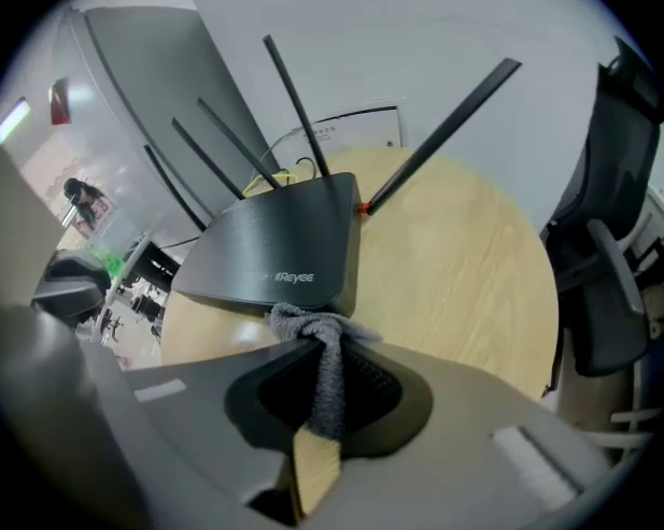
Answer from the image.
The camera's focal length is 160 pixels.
Question: Estimate how far from the lens pixel x=279, y=131 is.
A. 0.37 m B. 0.59 m C. 0.95 m
Answer: A. 0.37 m

Question: Please tell me the depth of pixel x=243, y=209 as seen from the camera.
A. 0.29 m B. 0.20 m
Answer: B. 0.20 m

Question: Tell me the distance from the camera to pixel x=348, y=235.
A. 0.05 m B. 0.13 m C. 0.20 m D. 0.08 m
Answer: B. 0.13 m

Question: Depth of pixel x=216, y=211 from the viewer?
A. 0.40 m B. 1.31 m C. 2.36 m D. 0.73 m
Answer: A. 0.40 m

